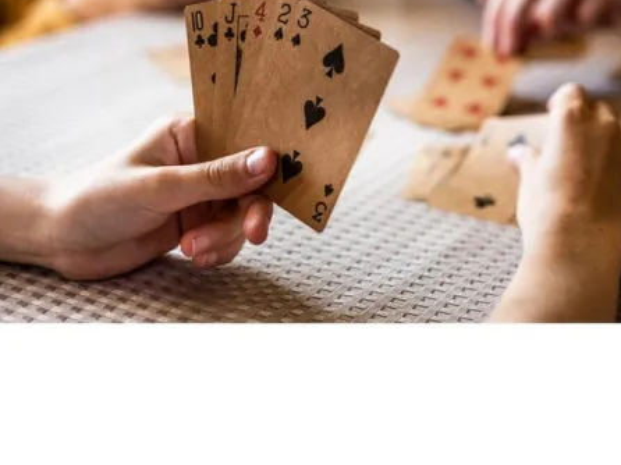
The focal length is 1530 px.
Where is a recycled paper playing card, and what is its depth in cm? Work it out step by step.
Position in the image: (311, 103)
Edge pixels: (297, 217), (322, 9)
Size in pixels = sqrt((322 - 297)**2 + (217 - 9)**2) = 209 px
Physical size ~ 9.5 cm
Distance from the camera = focal length * physical size / size in pixels = 1530 * 9.5 / 209 = 69.5 cm
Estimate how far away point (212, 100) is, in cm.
70.2
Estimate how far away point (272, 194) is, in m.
0.703
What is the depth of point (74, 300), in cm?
69.1
